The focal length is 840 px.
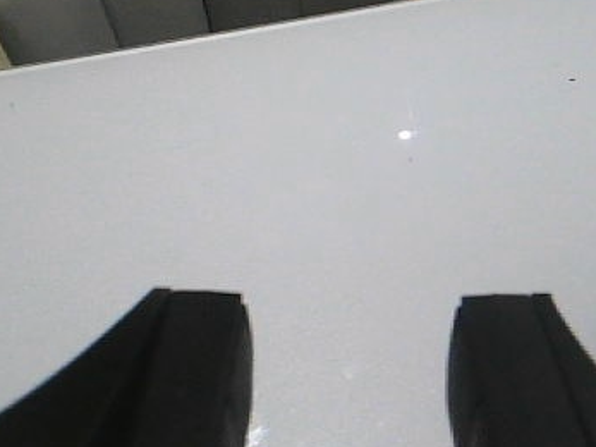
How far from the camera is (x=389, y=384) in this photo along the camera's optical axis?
493mm

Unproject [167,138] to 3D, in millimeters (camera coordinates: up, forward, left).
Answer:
(72, 714, 110)

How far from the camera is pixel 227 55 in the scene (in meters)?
0.799

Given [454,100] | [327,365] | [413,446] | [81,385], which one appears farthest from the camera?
[454,100]

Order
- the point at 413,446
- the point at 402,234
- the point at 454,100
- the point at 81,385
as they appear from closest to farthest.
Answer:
the point at 81,385 → the point at 413,446 → the point at 402,234 → the point at 454,100

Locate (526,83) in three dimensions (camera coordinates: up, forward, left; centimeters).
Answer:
(11.7, 69.2, -19.2)

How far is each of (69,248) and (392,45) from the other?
0.341 metres

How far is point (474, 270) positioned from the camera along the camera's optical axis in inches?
21.52

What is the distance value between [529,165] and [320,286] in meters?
0.186

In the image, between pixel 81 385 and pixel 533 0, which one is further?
pixel 533 0

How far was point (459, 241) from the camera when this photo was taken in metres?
0.569

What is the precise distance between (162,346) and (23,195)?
615mm

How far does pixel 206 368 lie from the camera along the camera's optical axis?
100 millimetres

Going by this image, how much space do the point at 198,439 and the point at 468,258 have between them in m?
0.483

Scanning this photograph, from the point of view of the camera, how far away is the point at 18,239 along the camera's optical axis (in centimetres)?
64.5

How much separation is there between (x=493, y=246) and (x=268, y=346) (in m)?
0.163

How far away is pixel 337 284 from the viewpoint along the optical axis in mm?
558

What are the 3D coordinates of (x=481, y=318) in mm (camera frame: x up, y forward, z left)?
(-12, 108, -24)

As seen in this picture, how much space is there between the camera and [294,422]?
48.6 cm

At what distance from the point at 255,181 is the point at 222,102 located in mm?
120

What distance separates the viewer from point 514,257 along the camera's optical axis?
1.803ft

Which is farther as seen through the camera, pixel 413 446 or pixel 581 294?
pixel 581 294
